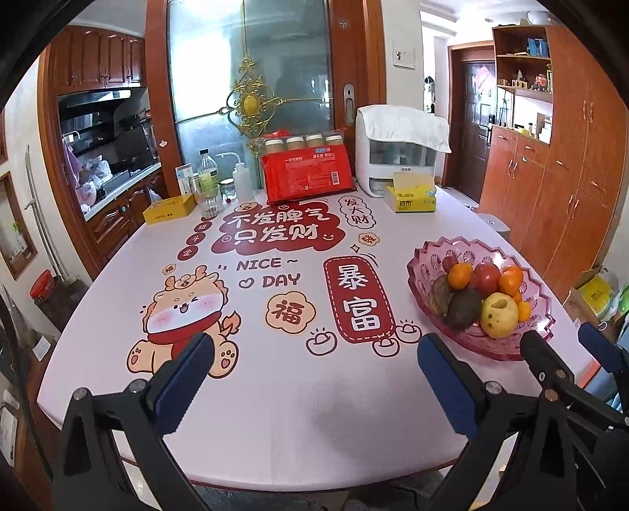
Query: Camera-wise, the spot at pixel [265, 341] or the spot at pixel [438, 173], which is closer?
Result: The spot at pixel [265, 341] is the nearer one.
Query: is the spot at pixel [430, 327] nearer to camera compared to the spot at pixel [471, 185]
Result: yes
Query: Which is closer: the spot at pixel [444, 416], the spot at pixel [459, 108]?
Result: The spot at pixel [444, 416] is in front.
Query: Depth estimate for the spot at pixel [403, 71], please. (in cm)
Result: The spot at pixel [403, 71] sits about 61.4 cm away.
